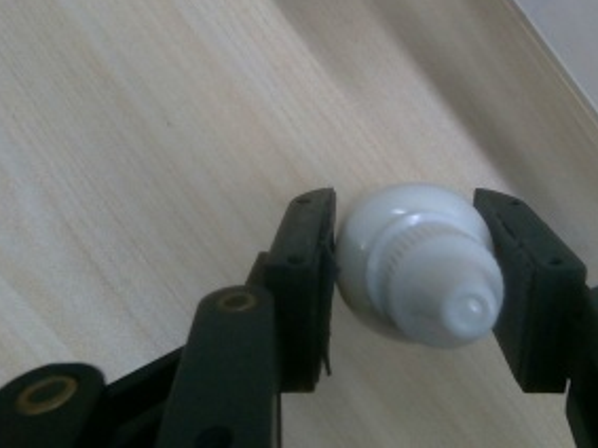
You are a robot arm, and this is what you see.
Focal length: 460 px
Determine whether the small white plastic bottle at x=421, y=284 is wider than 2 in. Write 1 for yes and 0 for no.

0

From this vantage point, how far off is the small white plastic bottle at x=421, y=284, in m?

About 0.074 m.

